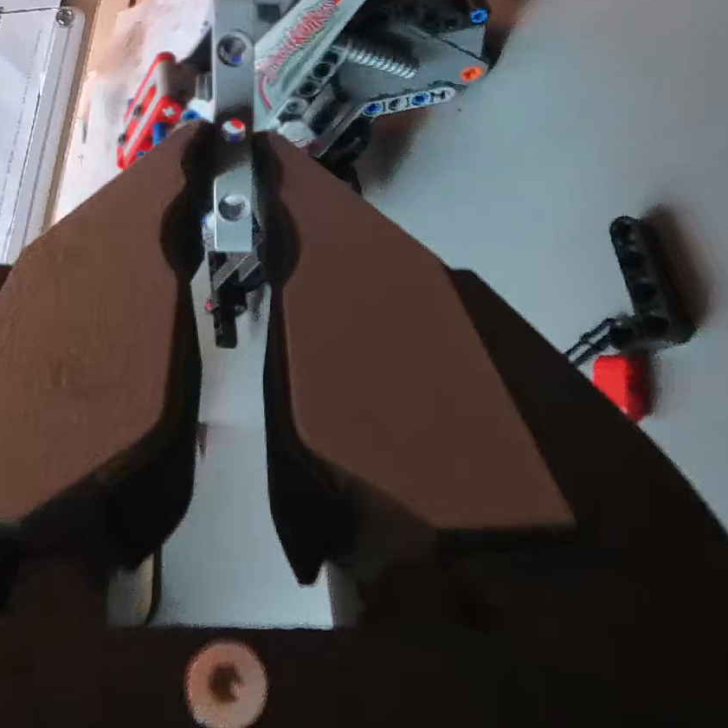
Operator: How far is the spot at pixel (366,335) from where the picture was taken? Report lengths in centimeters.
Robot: 8.7 centimeters.
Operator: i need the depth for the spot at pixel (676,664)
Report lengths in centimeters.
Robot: 6.7 centimeters.
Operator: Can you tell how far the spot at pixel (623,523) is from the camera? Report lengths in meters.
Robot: 0.075 meters.
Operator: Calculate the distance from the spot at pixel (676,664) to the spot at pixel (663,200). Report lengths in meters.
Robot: 0.140 meters.
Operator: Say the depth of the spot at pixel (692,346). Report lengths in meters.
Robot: 0.178 meters.
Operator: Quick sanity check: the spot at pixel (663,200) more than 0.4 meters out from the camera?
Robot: Nope.
